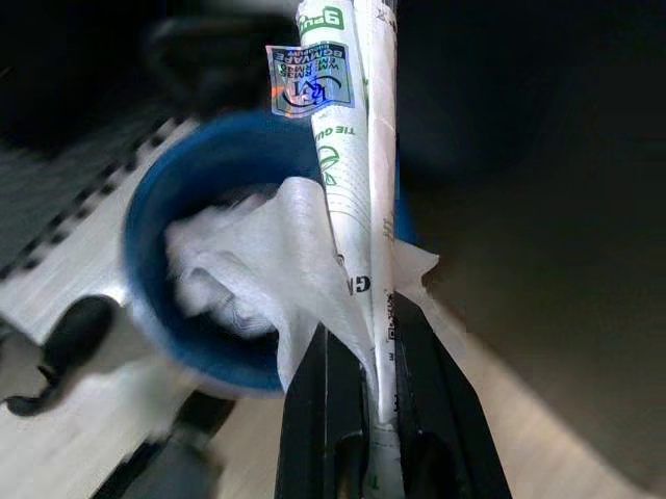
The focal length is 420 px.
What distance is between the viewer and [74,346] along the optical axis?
0.602 metres

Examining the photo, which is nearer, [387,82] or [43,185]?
[387,82]

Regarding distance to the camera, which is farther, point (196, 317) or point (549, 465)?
point (549, 465)

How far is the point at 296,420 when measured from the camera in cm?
7.1

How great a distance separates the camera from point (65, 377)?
23.67 inches

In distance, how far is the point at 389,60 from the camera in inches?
5.07

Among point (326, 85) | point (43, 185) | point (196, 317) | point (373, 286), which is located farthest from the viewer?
point (43, 185)

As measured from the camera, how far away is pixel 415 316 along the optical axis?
3.67 inches

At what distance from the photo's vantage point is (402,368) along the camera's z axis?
8.0cm

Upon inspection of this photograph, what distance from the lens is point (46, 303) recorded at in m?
0.614

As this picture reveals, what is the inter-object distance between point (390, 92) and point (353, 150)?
2.4 centimetres

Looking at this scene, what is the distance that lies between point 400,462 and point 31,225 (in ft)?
2.383

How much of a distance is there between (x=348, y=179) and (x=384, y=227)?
0.71 inches

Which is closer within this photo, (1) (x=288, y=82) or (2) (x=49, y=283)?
(1) (x=288, y=82)

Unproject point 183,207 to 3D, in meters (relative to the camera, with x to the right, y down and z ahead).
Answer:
(-0.186, -0.047, 0.520)

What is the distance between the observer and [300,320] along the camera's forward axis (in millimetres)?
104

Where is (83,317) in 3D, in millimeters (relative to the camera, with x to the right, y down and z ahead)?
(-366, 106, 612)

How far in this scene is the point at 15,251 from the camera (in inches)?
24.28

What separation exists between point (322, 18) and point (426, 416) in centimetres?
11.7

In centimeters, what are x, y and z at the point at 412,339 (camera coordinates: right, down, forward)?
(1.6, 1.9, 8.5)

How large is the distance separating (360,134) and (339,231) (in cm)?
3.3

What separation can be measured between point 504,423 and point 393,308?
73.8 cm

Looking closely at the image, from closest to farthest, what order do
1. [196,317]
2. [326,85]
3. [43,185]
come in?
[326,85] → [196,317] → [43,185]
